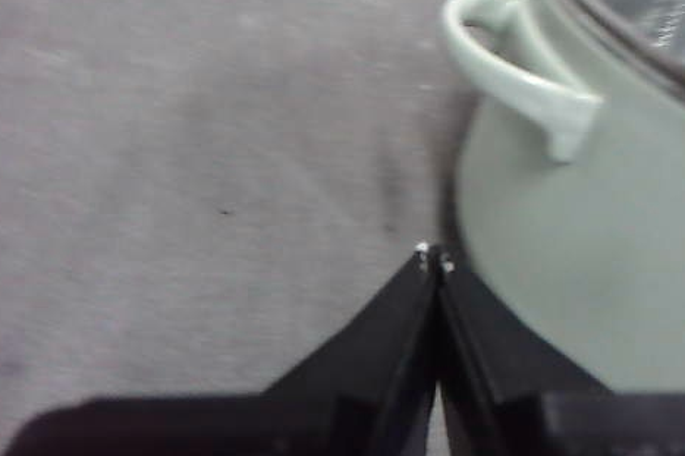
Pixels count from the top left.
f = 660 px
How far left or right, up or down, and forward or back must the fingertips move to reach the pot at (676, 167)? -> 0.064 m right; 0.001 m up; 0.048 m forward.
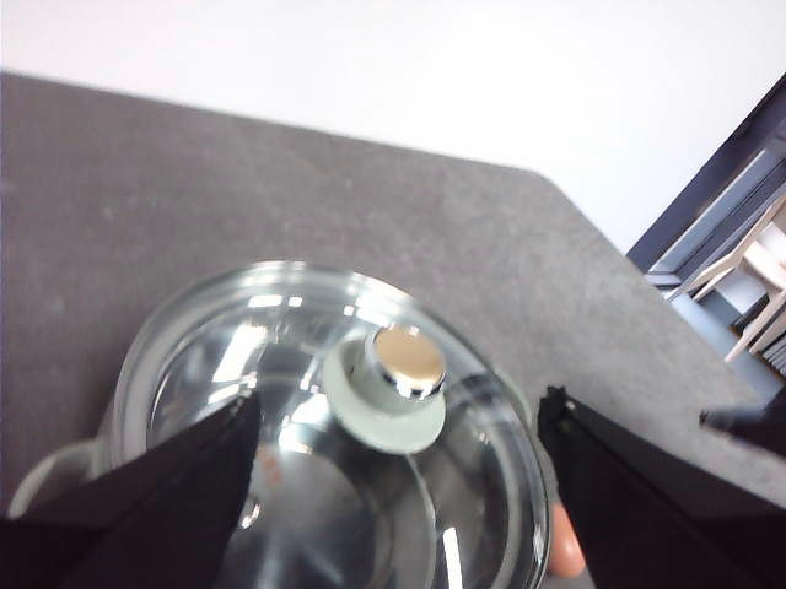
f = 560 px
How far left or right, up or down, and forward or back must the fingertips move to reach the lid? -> 0.004 m left; 0.189 m down; 0.212 m forward.
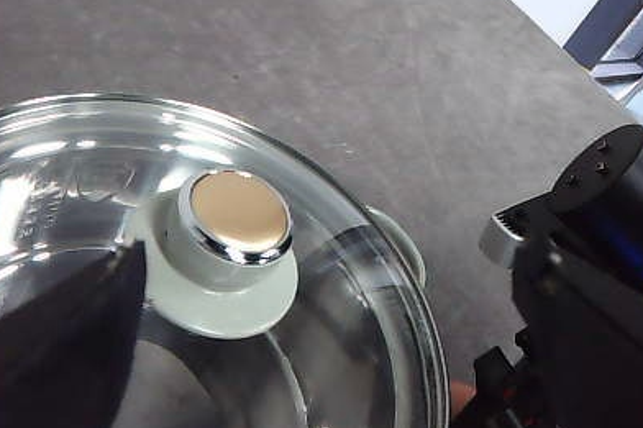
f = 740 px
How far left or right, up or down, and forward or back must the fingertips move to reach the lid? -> 0.023 m left; 0.200 m down; 0.204 m forward.
